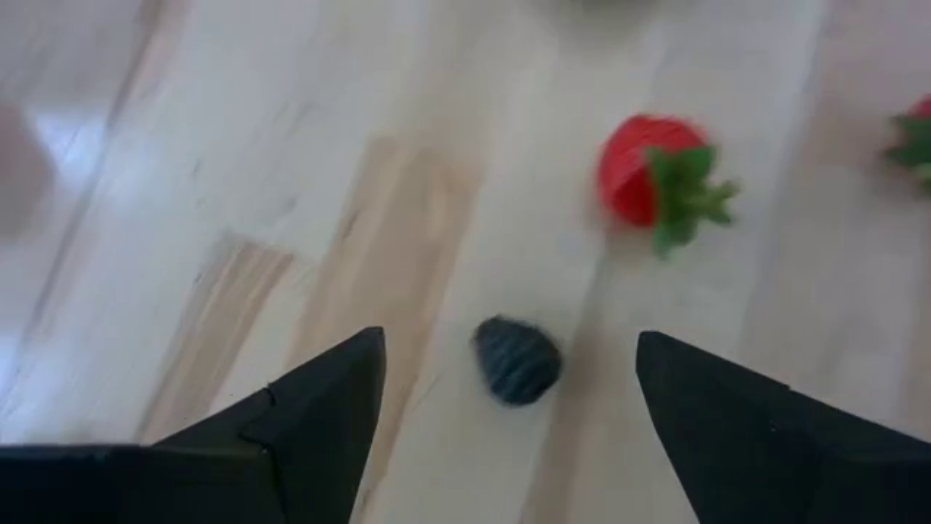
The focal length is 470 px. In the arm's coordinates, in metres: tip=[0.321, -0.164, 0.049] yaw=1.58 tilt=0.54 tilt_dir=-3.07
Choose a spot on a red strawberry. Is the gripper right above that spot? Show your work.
Red strawberry: at (658, 194)
Where the gripper would land: (508, 350)
Offset right in the image ≈ 0.040 m
Offset up in the image ≈ 0.042 m
Image right, in the arm's axes = (cos(yaw), sin(yaw)) = (cos(1.58), sin(1.58)) = (-0.009, 1.000)
Image up, in the arm's axes = (-sin(yaw), cos(yaw)) = (-1.000, -0.009)
Move = offset right × image right + offset up × image up = 0.040 × (-0.009, 1.000) + 0.042 × (-1.000, -0.009) = (-0.042, 0.040) m
Goal = tip + move = (0.321, -0.164) + (-0.042, 0.040) = (0.279, -0.124) m
Length of the move = √((-0.042)² + 0.040²) = 0.058 m
Lined up (within 0.02 m)? 0.058 ≥ 0.02, so no
